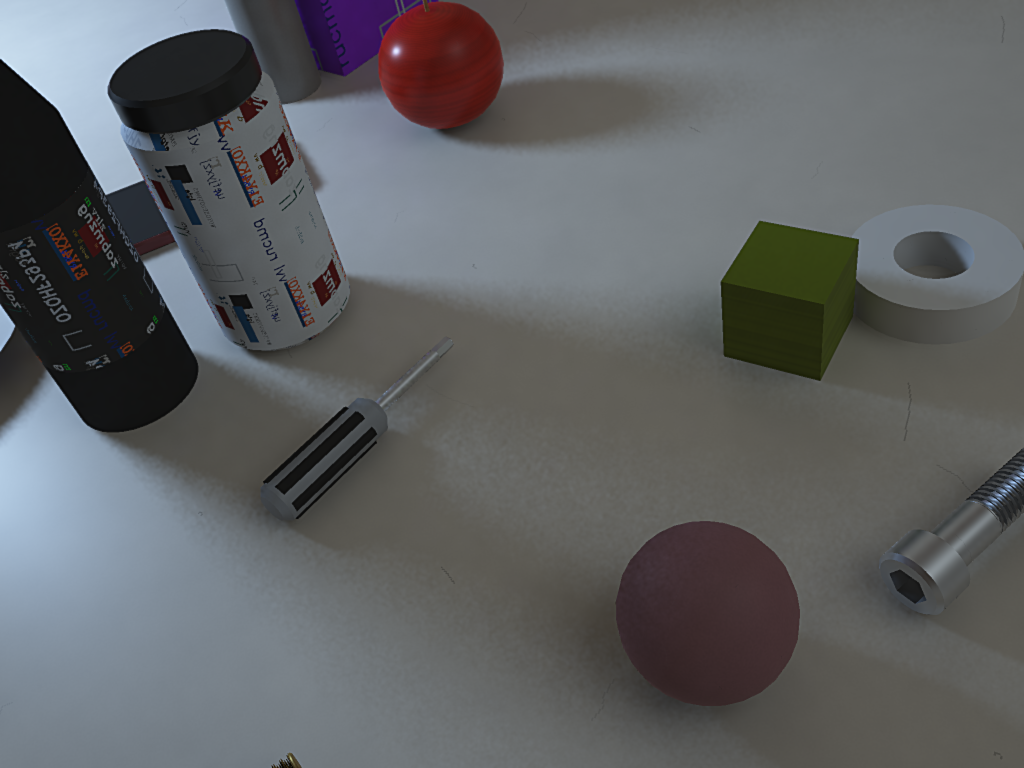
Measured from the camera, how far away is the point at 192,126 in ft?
1.316

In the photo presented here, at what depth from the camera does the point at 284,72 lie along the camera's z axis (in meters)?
0.653

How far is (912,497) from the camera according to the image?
0.366m

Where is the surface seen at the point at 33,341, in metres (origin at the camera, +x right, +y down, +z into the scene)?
(-0.206, -0.018, 0.433)

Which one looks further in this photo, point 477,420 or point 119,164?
point 119,164

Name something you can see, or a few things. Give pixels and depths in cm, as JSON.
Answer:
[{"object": "ball", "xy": [707, 613], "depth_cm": 28.9}, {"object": "jar", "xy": [231, 186], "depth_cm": 41.9}]

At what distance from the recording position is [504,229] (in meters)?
0.527

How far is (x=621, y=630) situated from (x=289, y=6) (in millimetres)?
484

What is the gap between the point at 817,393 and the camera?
40.9cm

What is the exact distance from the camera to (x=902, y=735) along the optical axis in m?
0.307

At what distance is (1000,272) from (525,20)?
39.6 cm

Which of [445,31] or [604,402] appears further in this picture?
[445,31]

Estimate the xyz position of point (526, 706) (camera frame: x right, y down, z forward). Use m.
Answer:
(0.005, 0.108, 0.336)

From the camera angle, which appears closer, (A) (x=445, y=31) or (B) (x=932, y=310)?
(B) (x=932, y=310)

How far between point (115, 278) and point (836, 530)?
30.8 cm

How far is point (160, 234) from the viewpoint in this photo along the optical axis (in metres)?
0.568

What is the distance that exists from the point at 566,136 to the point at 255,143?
217 millimetres

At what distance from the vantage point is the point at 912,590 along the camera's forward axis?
334 mm
